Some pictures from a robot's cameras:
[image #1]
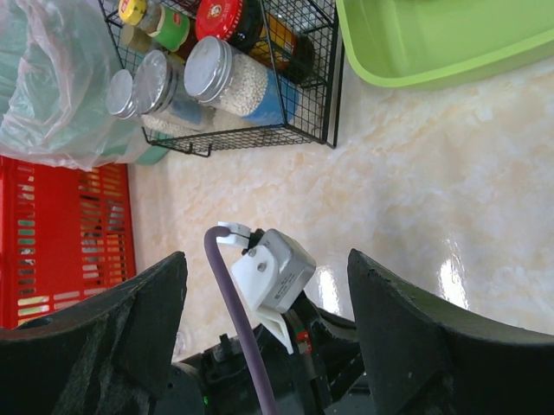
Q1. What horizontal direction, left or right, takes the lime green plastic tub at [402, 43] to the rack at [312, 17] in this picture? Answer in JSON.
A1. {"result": "left"}

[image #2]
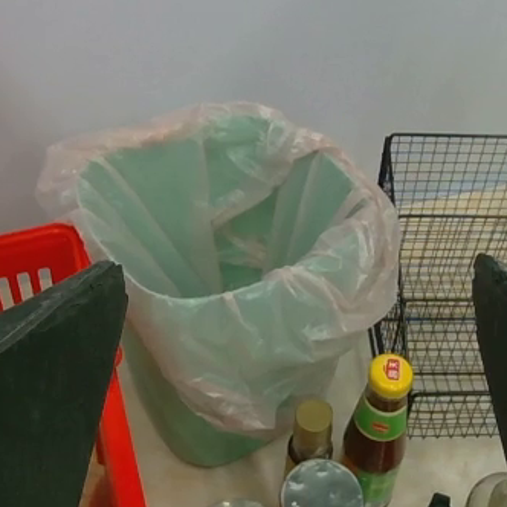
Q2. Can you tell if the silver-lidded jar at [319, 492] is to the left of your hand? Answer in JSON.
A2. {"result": false}

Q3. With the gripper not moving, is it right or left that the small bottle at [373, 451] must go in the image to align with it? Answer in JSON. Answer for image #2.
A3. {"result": "left"}

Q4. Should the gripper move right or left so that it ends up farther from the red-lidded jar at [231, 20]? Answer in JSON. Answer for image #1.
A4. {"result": "right"}

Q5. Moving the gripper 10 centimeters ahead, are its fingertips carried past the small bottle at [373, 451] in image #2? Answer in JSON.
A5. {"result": true}

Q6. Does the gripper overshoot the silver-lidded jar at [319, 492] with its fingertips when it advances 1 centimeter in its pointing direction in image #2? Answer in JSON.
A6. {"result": false}

